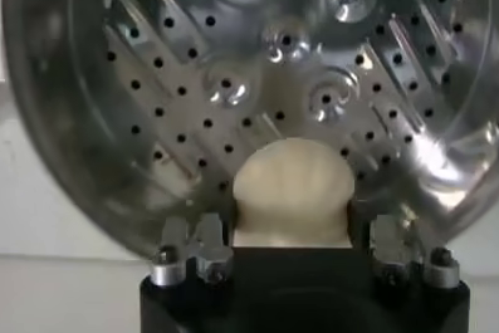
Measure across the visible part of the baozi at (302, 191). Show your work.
Actual size ≈ 6.8 cm
Edges: (233, 191), (353, 191)
Size in pixels = 353 - 233 = 120 px
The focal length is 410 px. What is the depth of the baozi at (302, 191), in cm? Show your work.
Depth = focal length * actual size / size in pixels = 410 * 6.8 / 120 = 23.2 cm
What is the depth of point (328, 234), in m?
0.223
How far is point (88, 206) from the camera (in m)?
0.227
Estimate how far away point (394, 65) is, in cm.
28.8
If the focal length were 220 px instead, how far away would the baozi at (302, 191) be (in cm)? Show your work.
Depth = focal length * actual size / size in pixels = 220 * 6.8 / 120 = 12.5 cm
